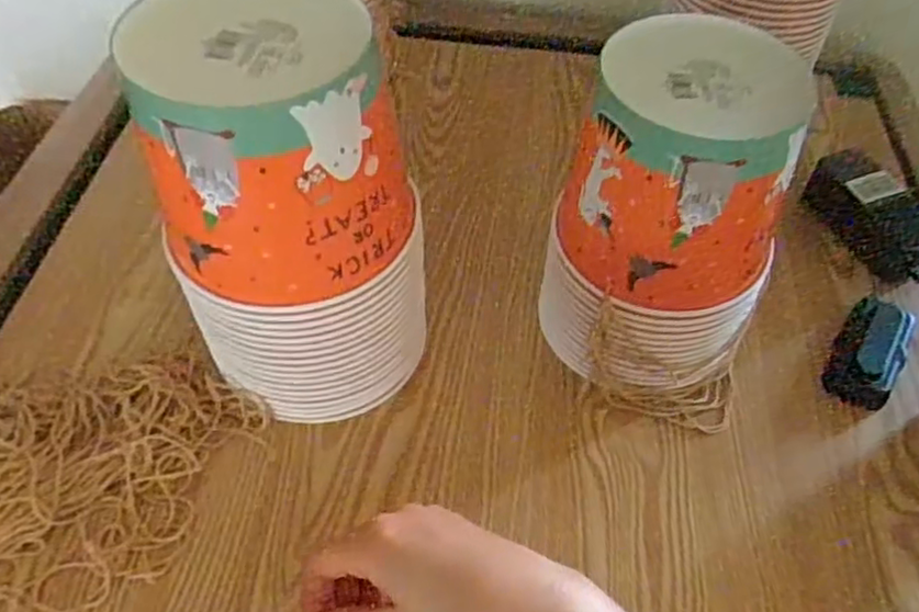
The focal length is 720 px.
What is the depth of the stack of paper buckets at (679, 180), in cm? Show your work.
Opposite edges: (723, 16), (623, 383)
True size ≈ 26.8 cm
Size in pixels = sqrt((723 - 623)^2 + (383 - 16)^2) = 380 px
Depth = focal length * true size / size in pixels = 720 * 26.8 / 380 = 50.8 cm
